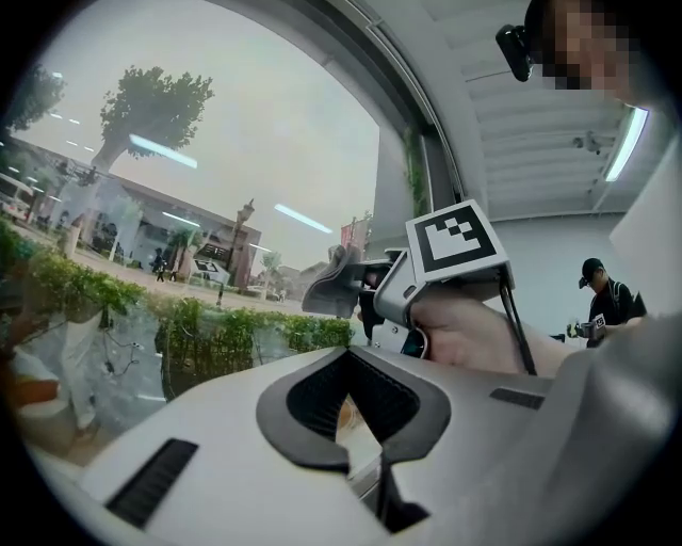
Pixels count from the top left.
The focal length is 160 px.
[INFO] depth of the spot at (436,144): 86.4 cm
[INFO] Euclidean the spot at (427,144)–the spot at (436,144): 6.0 cm
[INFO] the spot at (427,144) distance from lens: 88.9 cm
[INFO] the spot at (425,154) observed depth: 87.5 cm
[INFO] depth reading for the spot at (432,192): 79.7 cm
